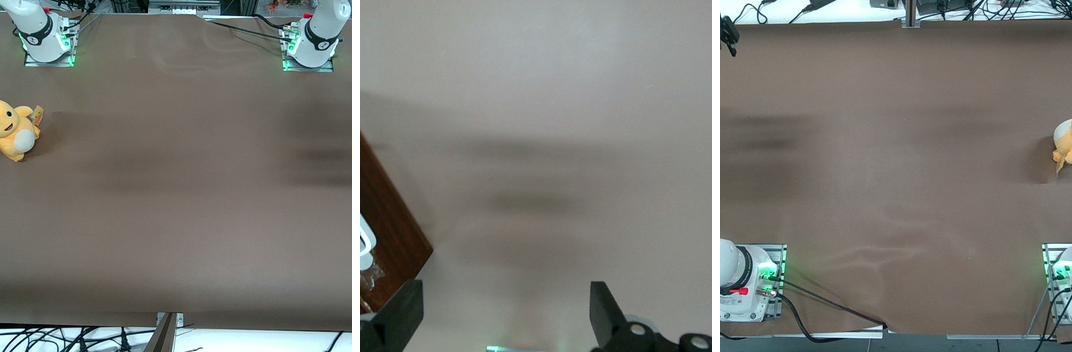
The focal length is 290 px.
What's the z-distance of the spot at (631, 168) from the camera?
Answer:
19.6in
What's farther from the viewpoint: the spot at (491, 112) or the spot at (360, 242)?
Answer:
The spot at (491, 112)
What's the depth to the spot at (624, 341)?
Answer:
3.9in
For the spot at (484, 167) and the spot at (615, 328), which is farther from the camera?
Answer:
The spot at (484, 167)
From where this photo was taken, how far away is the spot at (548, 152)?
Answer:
19.5in
